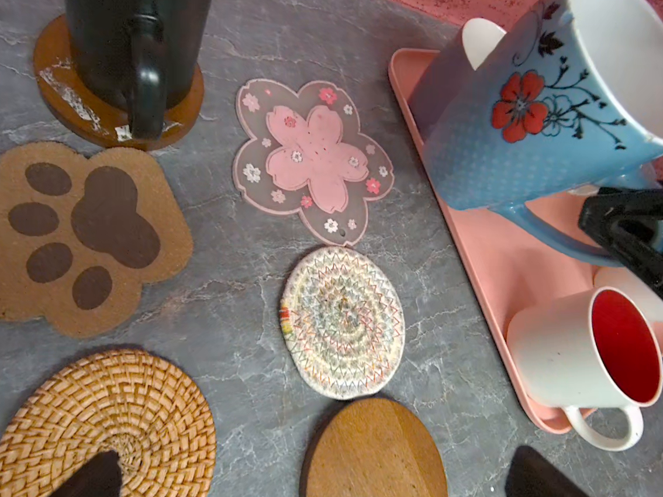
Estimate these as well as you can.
which nearer the brown round coaster seen at (374, 495) vs the pink flower-shaped coaster seen at (308, 166): the brown round coaster
which nearer the light blue cup vs the pink tray: the light blue cup
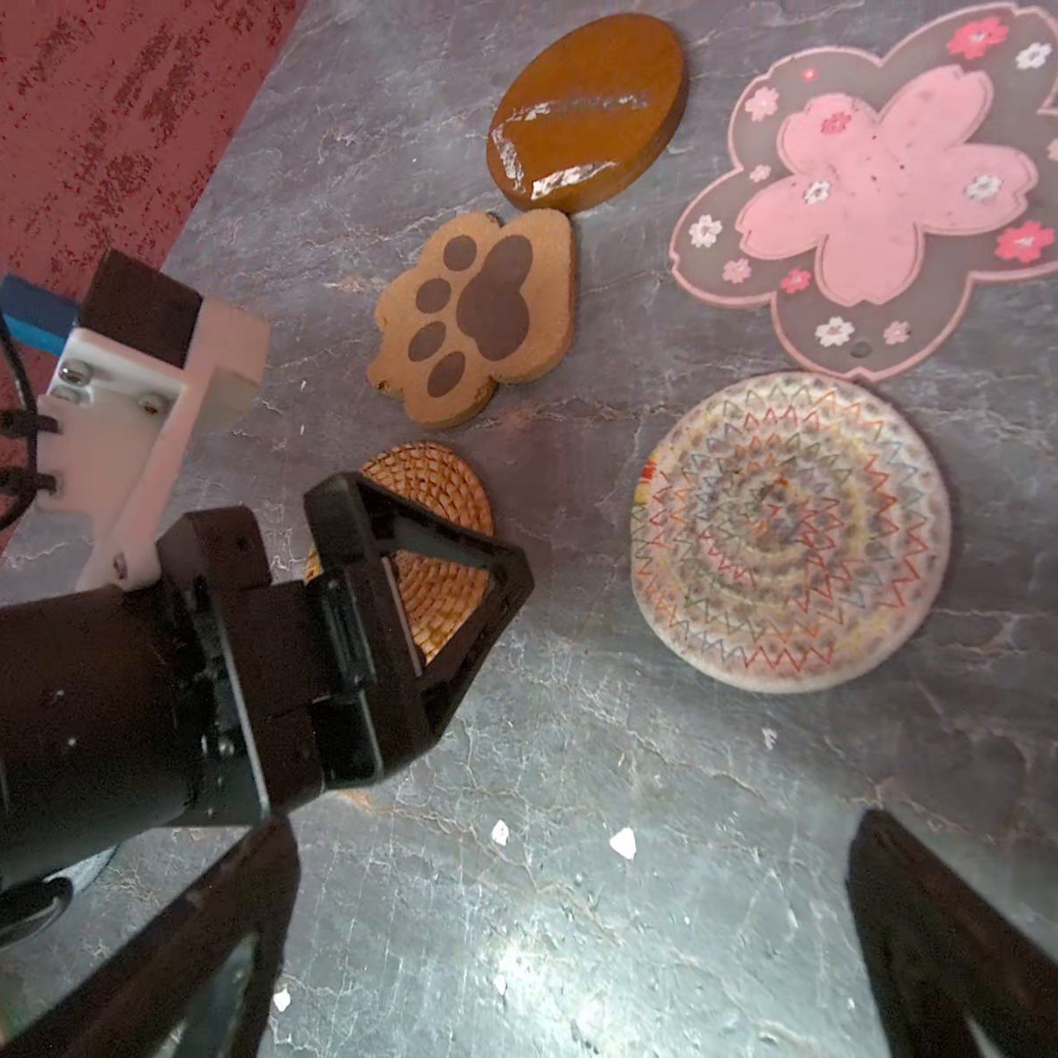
which nearer the multicoloured woven round seen at (789, 497) vs the glossy brown round wooden coaster seen at (589, 112): the multicoloured woven round
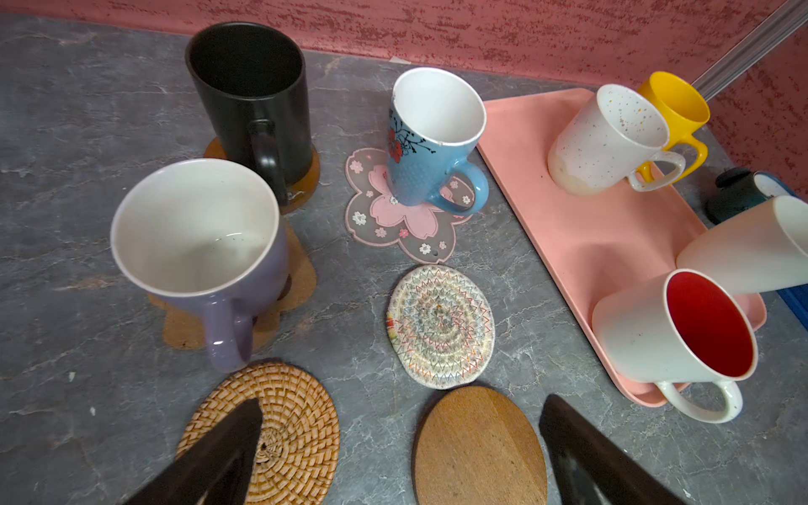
which nearer the tray vs the lavender cup seen at (198, 237): the lavender cup
